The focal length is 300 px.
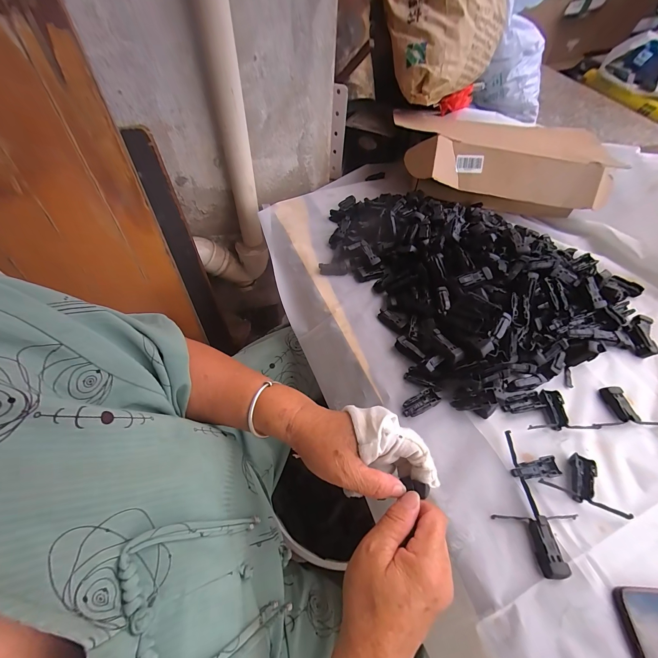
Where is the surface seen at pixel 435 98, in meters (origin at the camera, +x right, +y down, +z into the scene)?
(0.241, -0.521, 0.673)

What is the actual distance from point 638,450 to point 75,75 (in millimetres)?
894

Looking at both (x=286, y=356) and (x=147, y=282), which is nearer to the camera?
(x=286, y=356)

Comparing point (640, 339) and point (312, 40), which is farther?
point (312, 40)

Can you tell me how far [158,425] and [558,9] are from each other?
6.975 ft

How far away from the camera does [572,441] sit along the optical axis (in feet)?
1.153

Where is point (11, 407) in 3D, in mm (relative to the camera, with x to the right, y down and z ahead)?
(-166, 41, 156)

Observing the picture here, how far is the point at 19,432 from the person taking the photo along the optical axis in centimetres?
16.1

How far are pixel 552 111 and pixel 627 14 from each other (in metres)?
0.701

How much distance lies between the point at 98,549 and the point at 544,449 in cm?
41.9

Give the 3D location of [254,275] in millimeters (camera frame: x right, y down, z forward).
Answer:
(-201, -145, 808)

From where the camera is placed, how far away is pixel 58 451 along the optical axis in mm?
174

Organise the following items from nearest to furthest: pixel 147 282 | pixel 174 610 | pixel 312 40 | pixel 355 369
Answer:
pixel 174 610 < pixel 355 369 < pixel 312 40 < pixel 147 282

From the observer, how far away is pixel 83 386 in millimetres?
210

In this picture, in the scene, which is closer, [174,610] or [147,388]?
[174,610]

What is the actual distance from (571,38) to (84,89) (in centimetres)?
189.7

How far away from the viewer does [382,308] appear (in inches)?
17.68

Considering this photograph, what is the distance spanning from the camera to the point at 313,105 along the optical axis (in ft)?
1.870

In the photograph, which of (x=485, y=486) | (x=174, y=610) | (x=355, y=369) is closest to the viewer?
(x=174, y=610)

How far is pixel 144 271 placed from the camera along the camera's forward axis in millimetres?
623

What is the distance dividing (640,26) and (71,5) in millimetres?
1727

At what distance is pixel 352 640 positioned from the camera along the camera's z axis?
200mm

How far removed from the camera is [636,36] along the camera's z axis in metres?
1.054
